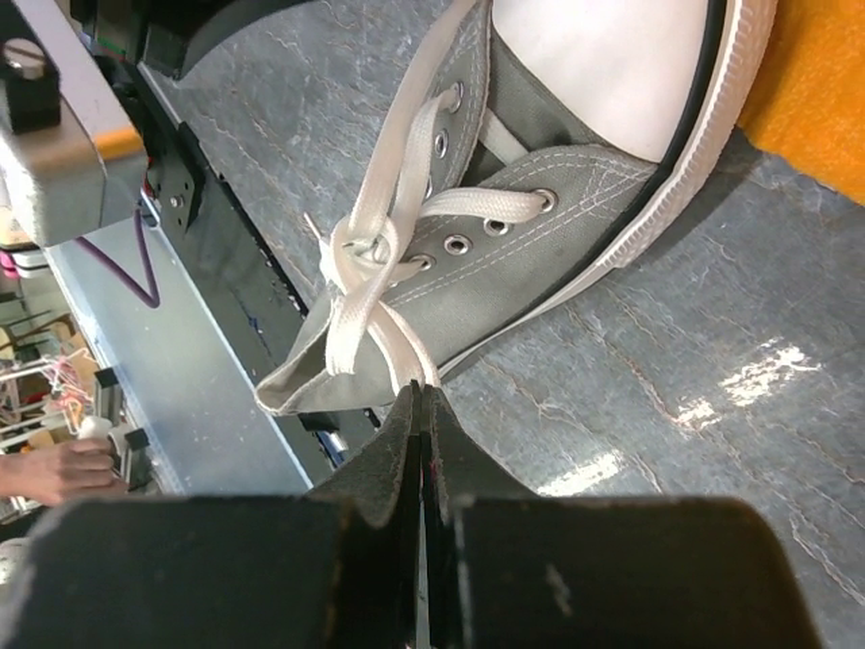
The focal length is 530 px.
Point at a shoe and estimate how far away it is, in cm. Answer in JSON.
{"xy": [554, 129], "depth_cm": 15.1}
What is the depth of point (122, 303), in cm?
65.3
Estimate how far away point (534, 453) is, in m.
0.249
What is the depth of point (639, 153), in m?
0.142
